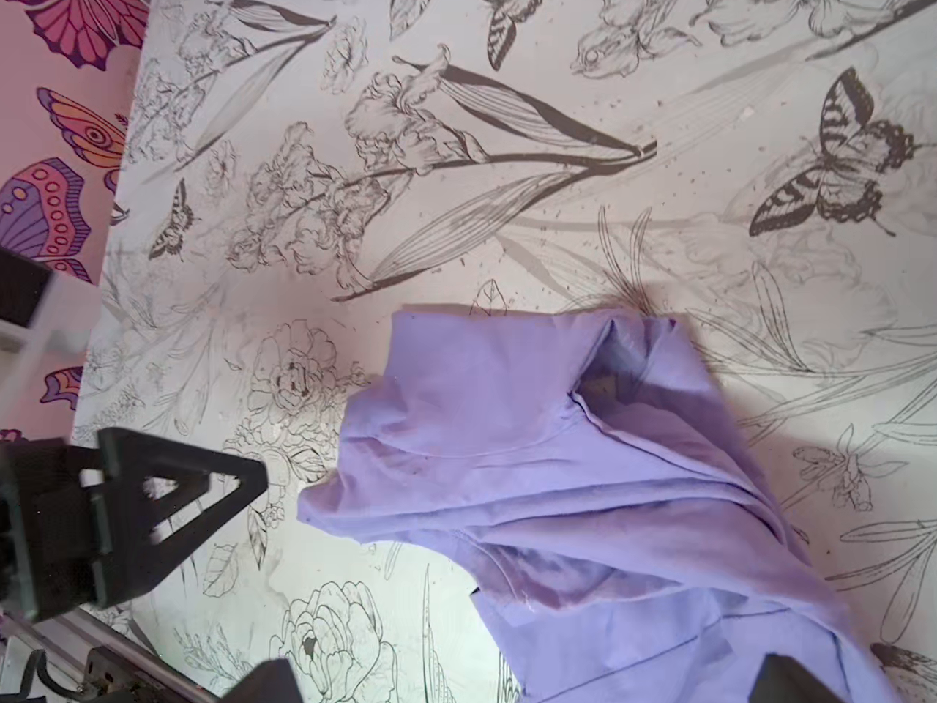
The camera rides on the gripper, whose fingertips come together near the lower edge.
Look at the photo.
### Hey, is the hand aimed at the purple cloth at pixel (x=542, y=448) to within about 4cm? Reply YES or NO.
NO

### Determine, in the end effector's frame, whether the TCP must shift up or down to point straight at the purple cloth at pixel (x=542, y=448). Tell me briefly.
It's down in the gripper's frame.

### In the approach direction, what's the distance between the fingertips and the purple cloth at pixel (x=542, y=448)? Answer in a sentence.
Depth-wise, along the approach, the purple cloth at pixel (x=542, y=448) lies in front of the fingers by 17.6cm.

